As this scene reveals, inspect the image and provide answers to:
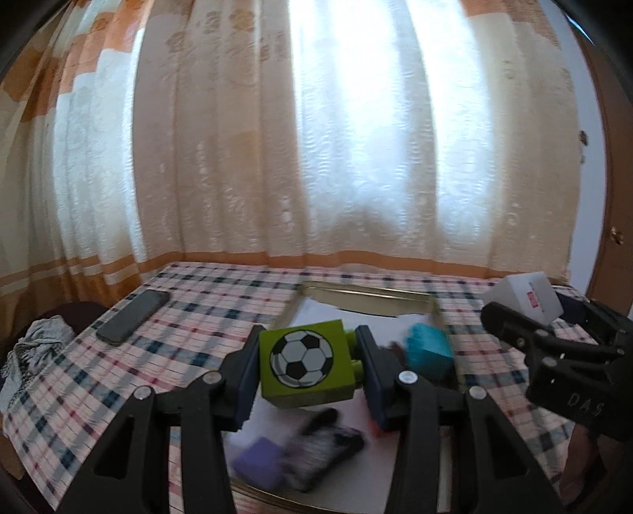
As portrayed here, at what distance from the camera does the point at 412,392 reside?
0.219ft

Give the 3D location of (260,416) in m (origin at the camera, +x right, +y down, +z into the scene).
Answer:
(-0.046, 0.137, 0.195)

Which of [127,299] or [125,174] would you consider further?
[125,174]

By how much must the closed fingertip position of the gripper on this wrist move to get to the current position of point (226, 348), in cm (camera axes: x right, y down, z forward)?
(-10.8, 6.8, 16.3)

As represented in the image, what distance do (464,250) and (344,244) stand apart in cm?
27.3

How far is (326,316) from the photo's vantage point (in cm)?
34.7

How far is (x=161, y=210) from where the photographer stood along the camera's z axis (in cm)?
50.0

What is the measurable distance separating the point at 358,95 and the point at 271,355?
1.563 ft

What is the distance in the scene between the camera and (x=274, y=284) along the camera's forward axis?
0.46m

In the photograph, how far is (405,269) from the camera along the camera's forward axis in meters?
0.50

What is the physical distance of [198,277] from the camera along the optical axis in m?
0.49

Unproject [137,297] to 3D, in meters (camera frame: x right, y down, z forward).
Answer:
(-0.337, 0.054, 0.386)

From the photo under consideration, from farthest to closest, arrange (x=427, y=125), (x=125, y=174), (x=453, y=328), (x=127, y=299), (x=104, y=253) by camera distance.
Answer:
(x=104, y=253) → (x=125, y=174) → (x=127, y=299) → (x=427, y=125) → (x=453, y=328)

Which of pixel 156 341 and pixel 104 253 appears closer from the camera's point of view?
pixel 156 341

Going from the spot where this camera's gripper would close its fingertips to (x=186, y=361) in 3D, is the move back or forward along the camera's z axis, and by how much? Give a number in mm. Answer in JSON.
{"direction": "forward", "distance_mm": 134}

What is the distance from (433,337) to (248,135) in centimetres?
46.3

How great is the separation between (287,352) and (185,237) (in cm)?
54.7

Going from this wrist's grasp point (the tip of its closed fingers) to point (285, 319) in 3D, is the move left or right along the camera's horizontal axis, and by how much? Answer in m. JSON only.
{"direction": "left", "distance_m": 0.029}

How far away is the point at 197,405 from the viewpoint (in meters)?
0.06

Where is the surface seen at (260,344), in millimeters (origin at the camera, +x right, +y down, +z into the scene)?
(-22, 33, 101)

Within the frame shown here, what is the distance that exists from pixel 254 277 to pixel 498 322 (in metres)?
0.45

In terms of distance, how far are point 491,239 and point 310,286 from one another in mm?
422

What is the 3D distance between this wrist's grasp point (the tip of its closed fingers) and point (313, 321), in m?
0.21

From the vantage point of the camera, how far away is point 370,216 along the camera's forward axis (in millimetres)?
485

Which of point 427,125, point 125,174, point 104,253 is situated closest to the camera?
point 427,125

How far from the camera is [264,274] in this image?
1.649 feet
